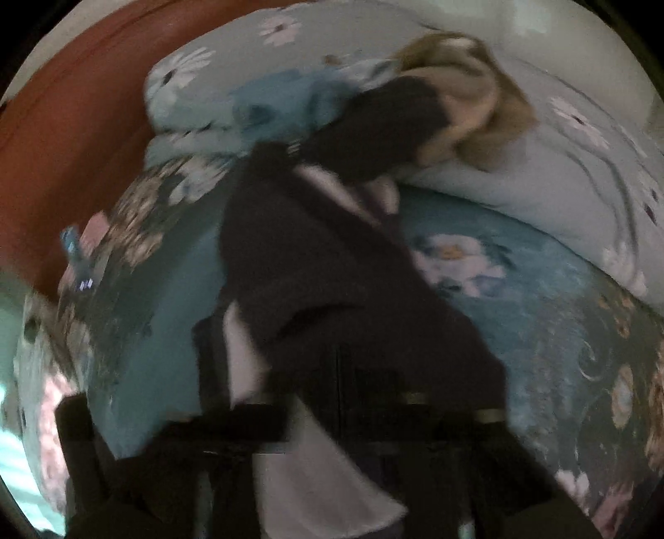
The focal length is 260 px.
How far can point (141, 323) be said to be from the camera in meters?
0.33

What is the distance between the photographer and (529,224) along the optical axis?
25.5cm

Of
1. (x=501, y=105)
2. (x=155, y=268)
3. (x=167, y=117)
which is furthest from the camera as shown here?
(x=167, y=117)

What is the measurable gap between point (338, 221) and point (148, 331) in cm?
33.2

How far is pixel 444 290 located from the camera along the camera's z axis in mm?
253

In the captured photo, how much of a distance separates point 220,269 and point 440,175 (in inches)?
12.57

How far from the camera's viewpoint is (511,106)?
8.16 inches

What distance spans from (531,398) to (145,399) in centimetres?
48.0

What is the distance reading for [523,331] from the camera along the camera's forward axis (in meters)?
0.21

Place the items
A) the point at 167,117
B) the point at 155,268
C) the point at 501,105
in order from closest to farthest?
the point at 501,105 → the point at 155,268 → the point at 167,117

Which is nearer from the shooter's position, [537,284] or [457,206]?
[537,284]

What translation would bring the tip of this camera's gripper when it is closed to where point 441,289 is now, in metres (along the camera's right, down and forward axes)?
(0.115, -0.034, 0.125)

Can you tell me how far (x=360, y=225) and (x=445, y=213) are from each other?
15.2cm

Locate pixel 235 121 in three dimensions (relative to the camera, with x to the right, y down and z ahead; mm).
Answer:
(-187, -322, 398)

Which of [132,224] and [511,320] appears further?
[132,224]

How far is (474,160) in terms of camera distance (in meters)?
0.26

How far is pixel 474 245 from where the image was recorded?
0.27m

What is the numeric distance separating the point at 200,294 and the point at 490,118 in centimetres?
45.6

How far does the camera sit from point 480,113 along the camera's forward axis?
0.22 metres

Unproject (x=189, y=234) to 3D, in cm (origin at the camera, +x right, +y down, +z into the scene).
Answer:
(-24.4, -9.1, 38.5)

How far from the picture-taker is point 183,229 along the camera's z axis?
397 millimetres

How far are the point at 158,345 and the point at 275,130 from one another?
1.227 ft

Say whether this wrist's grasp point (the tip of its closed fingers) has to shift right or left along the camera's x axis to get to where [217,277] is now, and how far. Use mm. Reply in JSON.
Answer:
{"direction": "left", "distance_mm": 160}

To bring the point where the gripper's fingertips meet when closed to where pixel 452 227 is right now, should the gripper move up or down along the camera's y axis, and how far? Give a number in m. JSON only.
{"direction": "up", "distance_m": 0.109}

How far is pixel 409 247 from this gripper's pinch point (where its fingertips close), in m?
0.20

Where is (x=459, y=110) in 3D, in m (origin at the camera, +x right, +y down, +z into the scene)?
(0.155, -0.214, 0.228)

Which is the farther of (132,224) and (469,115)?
(132,224)
